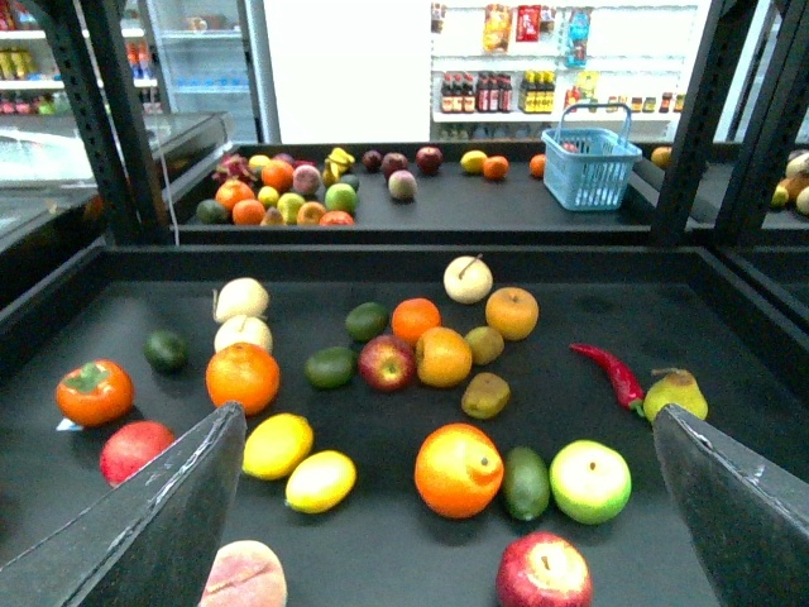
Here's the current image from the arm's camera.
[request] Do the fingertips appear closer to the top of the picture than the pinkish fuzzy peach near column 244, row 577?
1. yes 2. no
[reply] 1. yes
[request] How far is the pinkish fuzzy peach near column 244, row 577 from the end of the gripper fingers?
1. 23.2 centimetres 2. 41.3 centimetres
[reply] 2. 41.3 centimetres
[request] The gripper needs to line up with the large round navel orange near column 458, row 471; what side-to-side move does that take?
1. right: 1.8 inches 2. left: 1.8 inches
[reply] 1. right: 1.8 inches
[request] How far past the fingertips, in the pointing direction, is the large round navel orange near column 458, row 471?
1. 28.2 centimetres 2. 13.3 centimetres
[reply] 1. 28.2 centimetres
